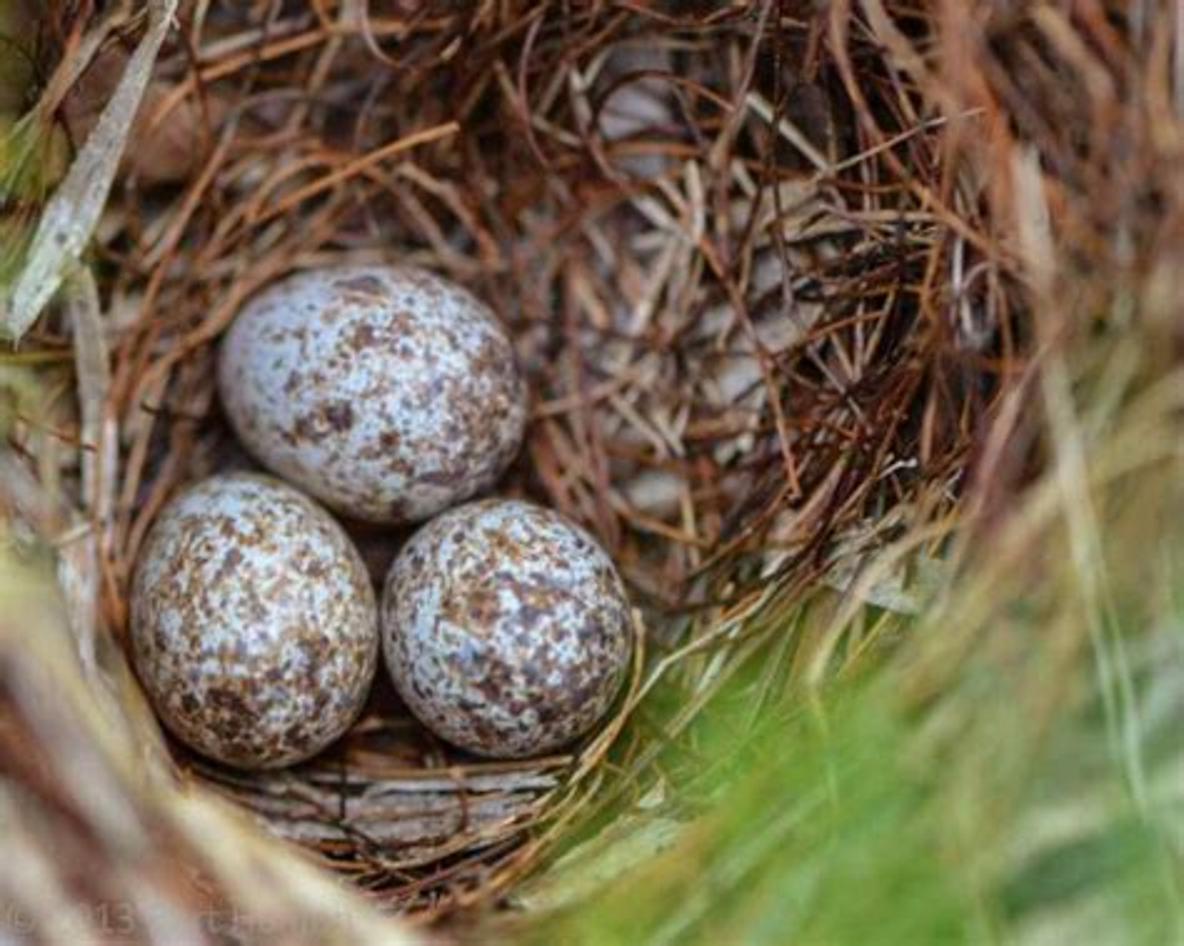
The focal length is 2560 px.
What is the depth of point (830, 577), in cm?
14.8
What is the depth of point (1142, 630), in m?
0.128
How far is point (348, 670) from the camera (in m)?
0.152
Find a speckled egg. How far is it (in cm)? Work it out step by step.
Pixel: (375, 390)
Edge pixels: (223, 345), (523, 430)
Size in the image = √((523 − 223)² + (430 − 345)²) = 312 px
Real size ≈ 1.9 cm
Distance from the camera = focal length × real size / size in the image = 2560 × 1.9 / 312 = 15.6 cm
